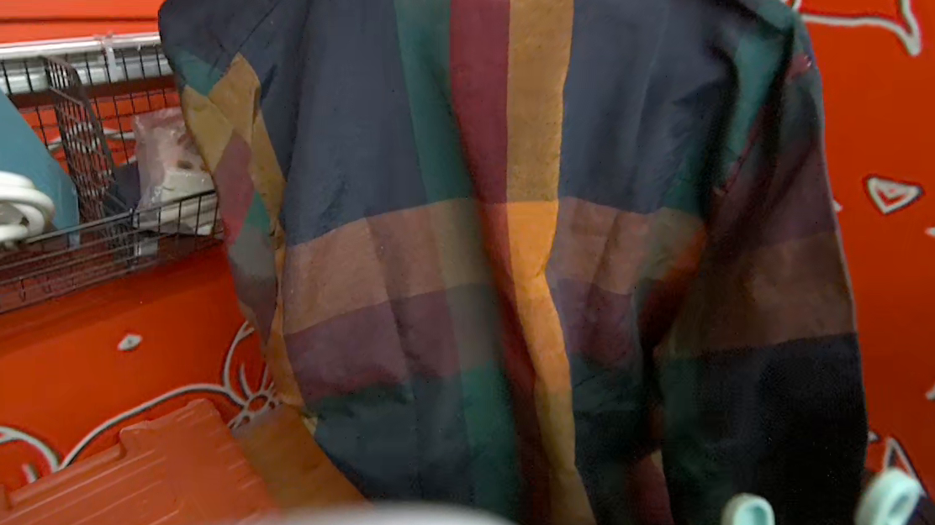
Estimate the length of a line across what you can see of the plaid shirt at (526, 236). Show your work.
Actual span ≈ 34.8 cm
Edges: (251, 320), (821, 148)
Span in the image = √((821 - 251)² + (320 - 148)²) = 595 px
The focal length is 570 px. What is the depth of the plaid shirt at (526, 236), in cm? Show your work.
Distance = focal length · actual span / span in the image = 570 · 34.8 / 595 = 33.3 cm
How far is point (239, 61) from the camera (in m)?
0.327
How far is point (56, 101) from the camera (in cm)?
42.8
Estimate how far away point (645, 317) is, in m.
0.401
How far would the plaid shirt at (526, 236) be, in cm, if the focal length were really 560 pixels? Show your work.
Distance = focal length · actual span / span in the image = 560 · 34.8 / 595 = 32.8 cm
